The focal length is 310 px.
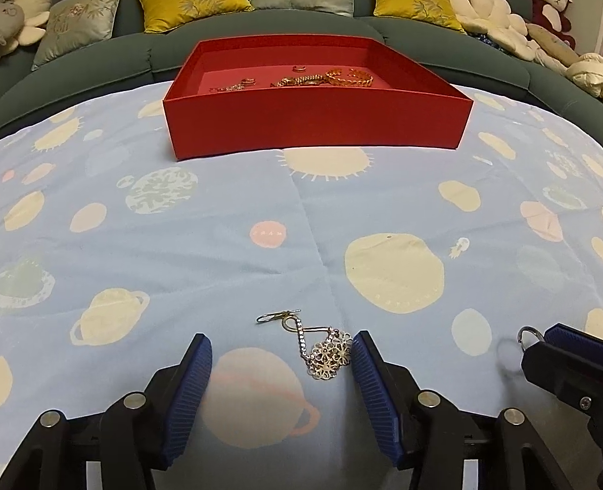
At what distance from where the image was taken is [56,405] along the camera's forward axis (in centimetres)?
9.0

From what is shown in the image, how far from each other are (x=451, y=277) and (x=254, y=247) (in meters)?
0.105

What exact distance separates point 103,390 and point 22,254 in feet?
0.426

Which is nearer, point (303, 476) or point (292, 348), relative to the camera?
point (303, 476)

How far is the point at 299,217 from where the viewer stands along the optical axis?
0.172 metres

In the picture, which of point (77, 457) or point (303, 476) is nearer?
point (77, 457)

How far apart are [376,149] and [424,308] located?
0.456 feet

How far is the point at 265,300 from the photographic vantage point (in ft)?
0.444

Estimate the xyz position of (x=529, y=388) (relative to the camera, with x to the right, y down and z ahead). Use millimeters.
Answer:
(111, 66, 105)

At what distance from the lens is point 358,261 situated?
0.152 m

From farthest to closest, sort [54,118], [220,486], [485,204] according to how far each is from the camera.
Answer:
[54,118] → [485,204] → [220,486]

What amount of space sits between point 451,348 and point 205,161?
195mm

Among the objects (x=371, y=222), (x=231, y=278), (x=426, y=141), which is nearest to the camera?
(x=231, y=278)

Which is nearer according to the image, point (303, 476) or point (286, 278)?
point (303, 476)

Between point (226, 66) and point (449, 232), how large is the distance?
355 mm

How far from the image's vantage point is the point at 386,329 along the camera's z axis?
0.128 m

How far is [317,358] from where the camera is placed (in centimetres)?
11.8

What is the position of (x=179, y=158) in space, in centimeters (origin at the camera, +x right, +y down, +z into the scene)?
(-8.9, -6.5, 20.8)

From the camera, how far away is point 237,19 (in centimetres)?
79.9

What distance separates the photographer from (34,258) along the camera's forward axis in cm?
14.4

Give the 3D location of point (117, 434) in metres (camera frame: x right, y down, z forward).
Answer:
(-0.045, 0.046, 0.054)

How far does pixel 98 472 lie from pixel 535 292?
9.40 inches

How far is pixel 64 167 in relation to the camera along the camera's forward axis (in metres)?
0.214
